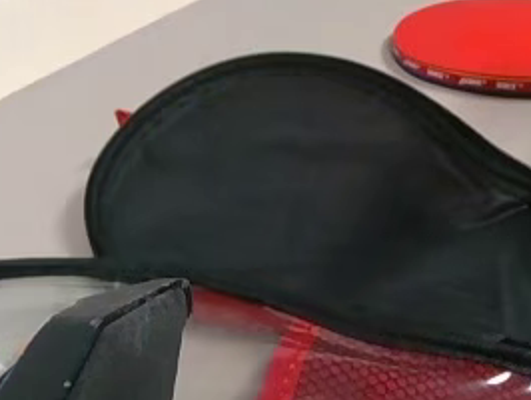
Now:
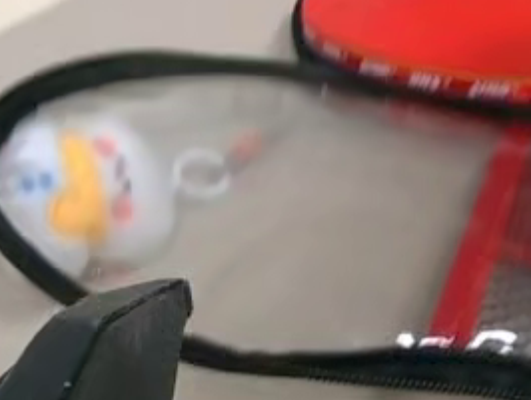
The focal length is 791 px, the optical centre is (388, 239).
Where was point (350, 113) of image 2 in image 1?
hidden
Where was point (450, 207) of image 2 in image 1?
out of view
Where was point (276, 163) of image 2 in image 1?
hidden
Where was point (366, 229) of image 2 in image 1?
out of view
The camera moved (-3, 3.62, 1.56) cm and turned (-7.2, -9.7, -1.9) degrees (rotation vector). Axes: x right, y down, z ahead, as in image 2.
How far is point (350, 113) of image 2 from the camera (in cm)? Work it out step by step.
In image 1: hidden, so can't triangulate
Depth by eye ≈ 30.9 cm
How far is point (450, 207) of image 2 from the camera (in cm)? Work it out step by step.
In image 1: out of view, so can't triangulate
Depth by eye ≈ 26.0 cm
